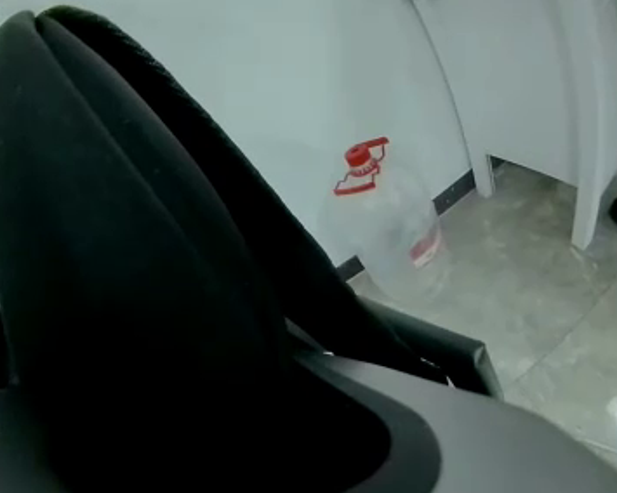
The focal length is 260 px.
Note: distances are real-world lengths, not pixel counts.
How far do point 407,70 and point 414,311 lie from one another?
30.63 inches

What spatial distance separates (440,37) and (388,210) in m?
0.565

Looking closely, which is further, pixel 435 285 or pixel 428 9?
pixel 435 285

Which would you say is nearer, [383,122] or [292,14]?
[292,14]

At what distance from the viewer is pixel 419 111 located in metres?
0.806

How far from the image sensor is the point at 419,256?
784mm

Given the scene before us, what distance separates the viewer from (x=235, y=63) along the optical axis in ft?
1.864

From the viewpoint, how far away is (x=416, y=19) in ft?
2.118

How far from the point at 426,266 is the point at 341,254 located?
307mm

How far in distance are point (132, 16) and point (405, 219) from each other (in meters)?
0.884

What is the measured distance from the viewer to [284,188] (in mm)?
796

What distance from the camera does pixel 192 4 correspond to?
1.492ft

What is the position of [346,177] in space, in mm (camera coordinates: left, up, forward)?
(-105, 181, 696)

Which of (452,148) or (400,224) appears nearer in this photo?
(400,224)

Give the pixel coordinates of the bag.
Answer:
(132, 308)

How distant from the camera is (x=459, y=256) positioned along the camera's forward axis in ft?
3.086

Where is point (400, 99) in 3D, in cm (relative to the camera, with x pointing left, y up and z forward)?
(-30.5, 45.2, 76.4)

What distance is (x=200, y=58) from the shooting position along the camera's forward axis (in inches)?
20.93
